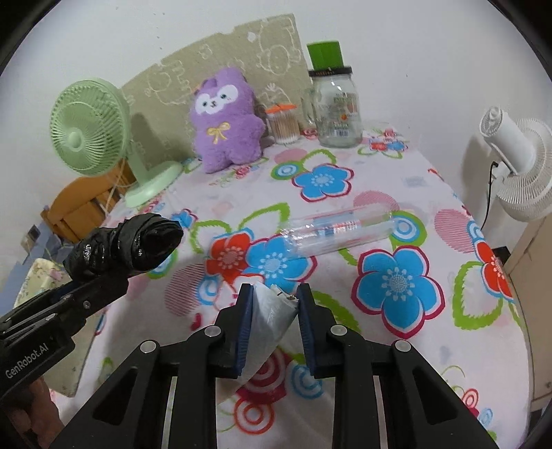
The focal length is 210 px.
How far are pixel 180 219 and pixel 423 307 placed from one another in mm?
319

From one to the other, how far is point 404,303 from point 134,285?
0.968 feet

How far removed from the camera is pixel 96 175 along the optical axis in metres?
0.32

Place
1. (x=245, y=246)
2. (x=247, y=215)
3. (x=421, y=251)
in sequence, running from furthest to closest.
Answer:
1. (x=247, y=215)
2. (x=245, y=246)
3. (x=421, y=251)

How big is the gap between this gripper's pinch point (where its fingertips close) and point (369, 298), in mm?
76

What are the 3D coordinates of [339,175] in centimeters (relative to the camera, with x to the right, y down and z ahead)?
(8.9, -8.2, 27.2)

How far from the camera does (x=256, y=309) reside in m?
0.11

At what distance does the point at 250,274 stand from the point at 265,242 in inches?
1.55

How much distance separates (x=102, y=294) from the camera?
0.326ft

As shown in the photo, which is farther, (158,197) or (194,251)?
(158,197)

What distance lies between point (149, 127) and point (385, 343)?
0.65 m

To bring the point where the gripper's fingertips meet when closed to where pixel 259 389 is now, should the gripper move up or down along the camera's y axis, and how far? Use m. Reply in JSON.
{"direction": "down", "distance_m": 0.071}

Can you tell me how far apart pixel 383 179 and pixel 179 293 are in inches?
11.04

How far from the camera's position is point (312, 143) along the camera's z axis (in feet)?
1.21

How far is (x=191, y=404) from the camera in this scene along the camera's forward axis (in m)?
0.04

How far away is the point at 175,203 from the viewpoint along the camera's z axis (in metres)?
0.35

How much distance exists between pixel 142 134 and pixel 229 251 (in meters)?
0.50

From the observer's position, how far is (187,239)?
0.26 metres

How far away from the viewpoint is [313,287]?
0.559 feet

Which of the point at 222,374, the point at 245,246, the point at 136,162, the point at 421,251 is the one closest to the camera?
the point at 222,374

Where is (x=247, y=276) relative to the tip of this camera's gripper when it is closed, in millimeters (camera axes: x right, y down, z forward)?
(-26, 0, 66)

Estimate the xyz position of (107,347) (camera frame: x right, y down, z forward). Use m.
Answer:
(-0.197, 0.130, 0.165)

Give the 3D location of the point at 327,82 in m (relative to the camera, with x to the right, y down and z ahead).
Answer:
(0.082, -0.236, 0.256)

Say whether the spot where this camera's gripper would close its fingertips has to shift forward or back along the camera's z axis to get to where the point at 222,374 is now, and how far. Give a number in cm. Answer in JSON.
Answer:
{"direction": "back", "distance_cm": 6.5}

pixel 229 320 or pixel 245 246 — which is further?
pixel 245 246

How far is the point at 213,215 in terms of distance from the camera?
0.927 ft

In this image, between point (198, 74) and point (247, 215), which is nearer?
point (247, 215)
